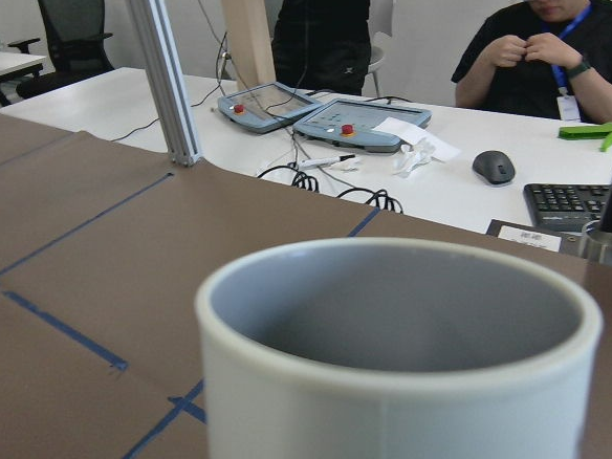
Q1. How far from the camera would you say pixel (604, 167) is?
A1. Maybe 972 mm.

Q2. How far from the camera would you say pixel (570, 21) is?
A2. Maybe 1312 mm.

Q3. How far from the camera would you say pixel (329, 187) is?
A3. Maybe 1003 mm.

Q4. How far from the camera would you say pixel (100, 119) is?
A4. Maybe 1513 mm.

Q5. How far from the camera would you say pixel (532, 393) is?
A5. Maybe 85 mm.

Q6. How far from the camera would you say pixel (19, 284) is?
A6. Maybe 669 mm.

